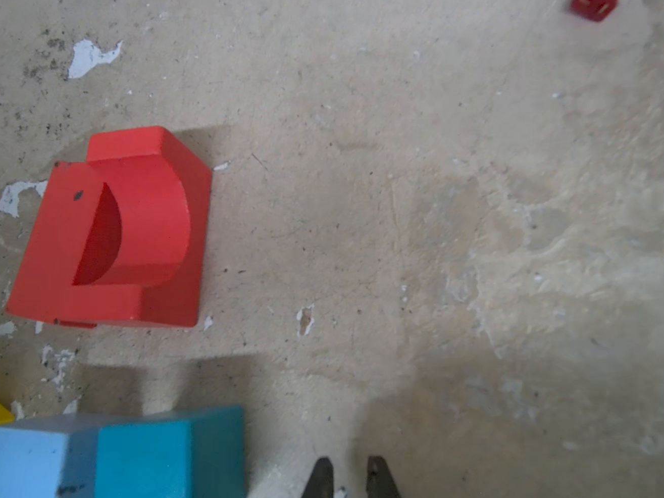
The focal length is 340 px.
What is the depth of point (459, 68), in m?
0.13
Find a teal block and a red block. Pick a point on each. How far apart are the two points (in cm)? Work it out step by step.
Teal block: pixel (171, 484), depth ≈ 8.7 cm
Red block: pixel (113, 253), depth ≈ 13.9 cm
Difference in the image plane ≈ 7.8 cm
Depth difference = 13.9 − 8.7 = 5.2 cm
Straight-line distance = √(difference in the image plane² + depth difference²) = √(7.8² + 5.2²) = 9.4 cm
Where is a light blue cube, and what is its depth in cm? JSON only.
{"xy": [36, 476], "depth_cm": 9.6}
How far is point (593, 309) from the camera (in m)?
0.10
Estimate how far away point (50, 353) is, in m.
0.14
